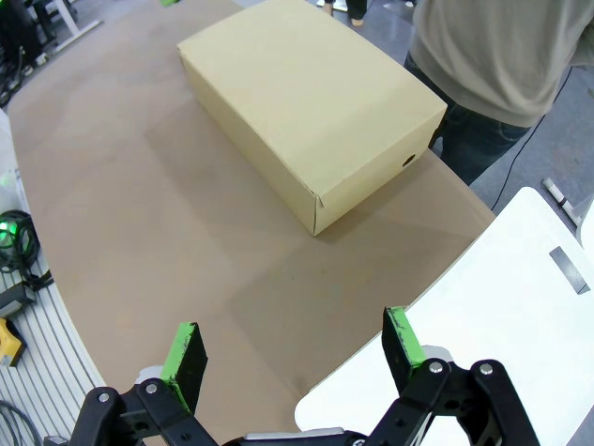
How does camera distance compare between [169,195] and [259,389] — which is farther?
[169,195]

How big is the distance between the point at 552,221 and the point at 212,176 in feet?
1.500

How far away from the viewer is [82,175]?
505 mm

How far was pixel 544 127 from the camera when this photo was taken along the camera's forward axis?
1619mm

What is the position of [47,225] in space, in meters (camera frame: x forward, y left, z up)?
(0.471, 0.427, -0.002)

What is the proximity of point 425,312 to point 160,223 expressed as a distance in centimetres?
37.1

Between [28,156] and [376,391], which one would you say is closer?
[376,391]

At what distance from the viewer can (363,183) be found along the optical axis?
1.335 ft

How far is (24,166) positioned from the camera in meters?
0.521

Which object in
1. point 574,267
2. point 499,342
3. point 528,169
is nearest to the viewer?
point 574,267

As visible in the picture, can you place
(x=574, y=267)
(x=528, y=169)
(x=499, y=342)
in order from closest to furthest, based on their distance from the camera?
1. (x=574, y=267)
2. (x=499, y=342)
3. (x=528, y=169)

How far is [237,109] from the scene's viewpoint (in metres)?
0.388

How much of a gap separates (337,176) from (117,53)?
24.40 inches

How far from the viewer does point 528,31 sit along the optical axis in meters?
0.394

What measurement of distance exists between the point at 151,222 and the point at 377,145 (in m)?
0.331

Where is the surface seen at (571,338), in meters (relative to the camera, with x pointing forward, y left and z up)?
(0.326, -0.367, -0.151)

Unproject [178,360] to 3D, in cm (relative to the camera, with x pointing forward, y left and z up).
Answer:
(10.9, 4.2, -4.9)

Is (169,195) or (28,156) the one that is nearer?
(169,195)

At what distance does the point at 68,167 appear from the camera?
512 millimetres

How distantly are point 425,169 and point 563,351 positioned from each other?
1.113ft

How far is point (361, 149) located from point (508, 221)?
17.6 centimetres

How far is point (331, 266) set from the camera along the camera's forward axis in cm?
43.7

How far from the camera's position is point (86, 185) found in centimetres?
49.6
